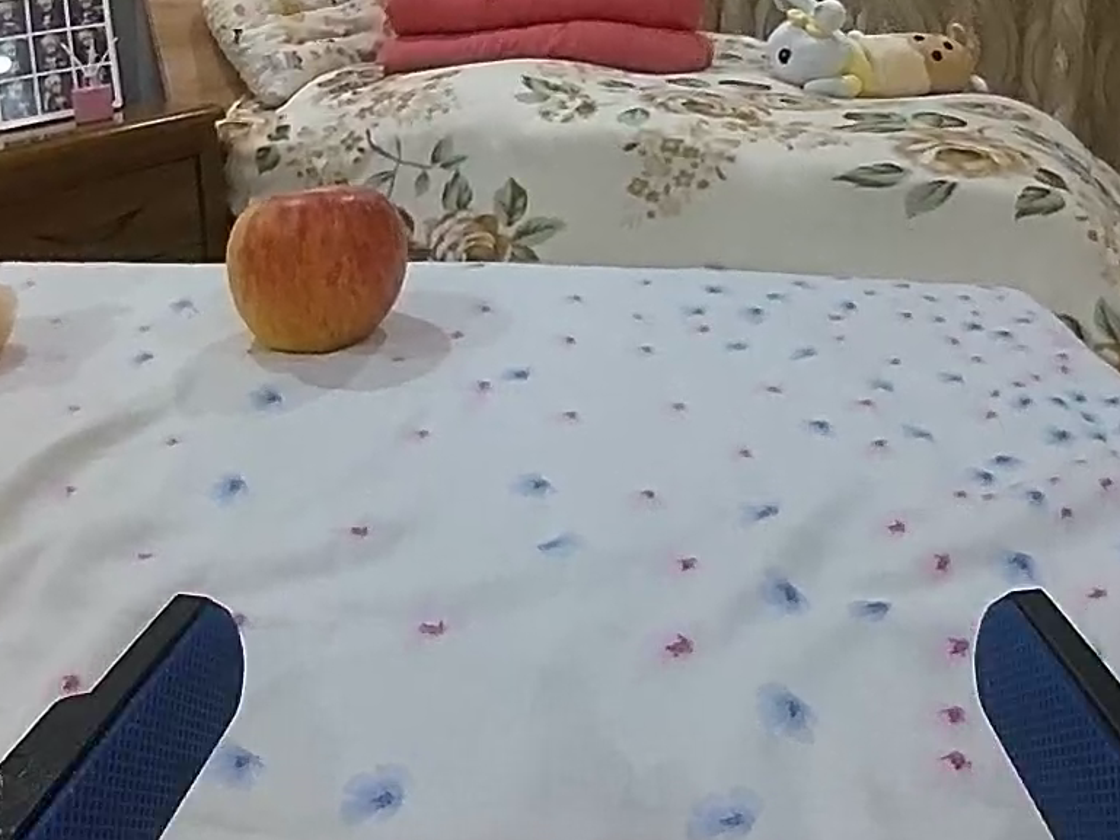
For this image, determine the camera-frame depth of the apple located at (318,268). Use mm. The apple located at (318,268) sits about 402 millimetres away.
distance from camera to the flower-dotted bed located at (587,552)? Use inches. Close to 11.1 inches.
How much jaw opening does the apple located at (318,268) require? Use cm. Close to 8.9 centimetres.
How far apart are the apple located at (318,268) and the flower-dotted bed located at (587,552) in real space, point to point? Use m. I'd say 0.201 metres.
